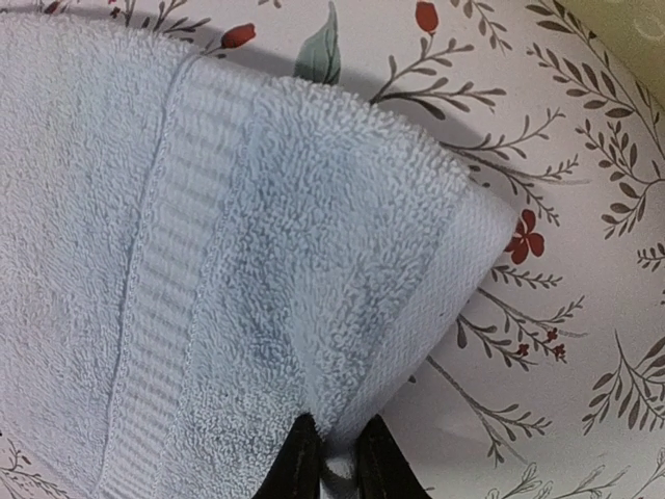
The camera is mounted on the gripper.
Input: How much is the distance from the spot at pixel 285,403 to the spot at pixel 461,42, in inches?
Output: 4.2 in
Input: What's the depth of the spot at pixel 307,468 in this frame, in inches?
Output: 2.6 in
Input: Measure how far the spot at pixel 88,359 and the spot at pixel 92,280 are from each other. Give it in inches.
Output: 1.1 in
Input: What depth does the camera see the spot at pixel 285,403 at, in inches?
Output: 3.5 in
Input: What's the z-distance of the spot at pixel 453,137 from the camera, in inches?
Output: 3.2 in
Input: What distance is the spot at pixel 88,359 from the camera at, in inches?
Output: 3.6 in
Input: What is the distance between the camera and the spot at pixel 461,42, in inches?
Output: 3.1 in
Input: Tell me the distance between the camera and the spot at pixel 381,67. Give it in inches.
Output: 3.2 in
